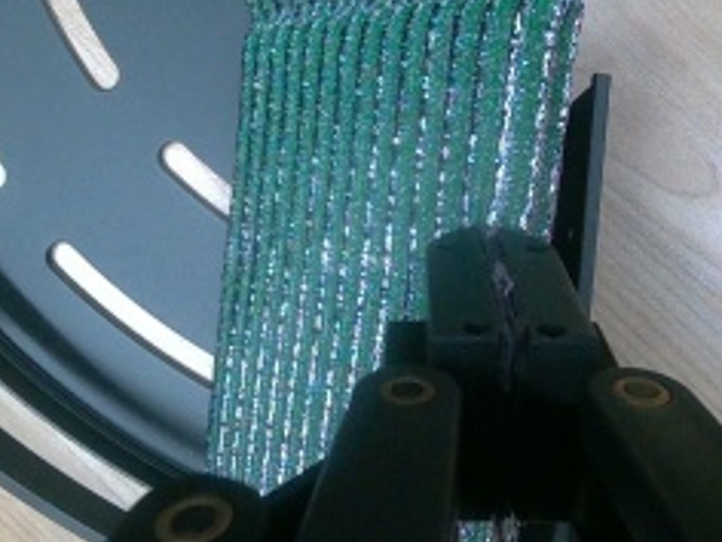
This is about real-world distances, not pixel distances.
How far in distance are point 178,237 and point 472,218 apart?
0.09m

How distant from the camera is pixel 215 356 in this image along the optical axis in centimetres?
17.8

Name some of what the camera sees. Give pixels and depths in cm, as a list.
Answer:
- dark fan-shaped tray [1, 105]: 18.1 cm

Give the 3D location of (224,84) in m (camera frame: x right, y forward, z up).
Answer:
(-0.035, 0.175, 0.049)

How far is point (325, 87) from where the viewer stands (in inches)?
5.96

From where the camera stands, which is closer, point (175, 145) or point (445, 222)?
point (445, 222)

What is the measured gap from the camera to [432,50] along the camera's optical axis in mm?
123

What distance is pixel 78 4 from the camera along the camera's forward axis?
17.7cm

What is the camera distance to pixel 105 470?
188 millimetres

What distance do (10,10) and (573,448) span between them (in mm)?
178

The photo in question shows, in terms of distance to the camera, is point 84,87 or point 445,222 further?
point 84,87

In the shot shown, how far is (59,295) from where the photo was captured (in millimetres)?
183

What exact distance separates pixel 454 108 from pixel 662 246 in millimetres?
81

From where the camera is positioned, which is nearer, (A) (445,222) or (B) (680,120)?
(A) (445,222)

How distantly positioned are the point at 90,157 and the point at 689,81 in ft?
0.52

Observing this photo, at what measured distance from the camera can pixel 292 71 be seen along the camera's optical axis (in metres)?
0.16

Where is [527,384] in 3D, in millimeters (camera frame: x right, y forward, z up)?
(20, 78, -13)

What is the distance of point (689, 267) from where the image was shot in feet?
0.55
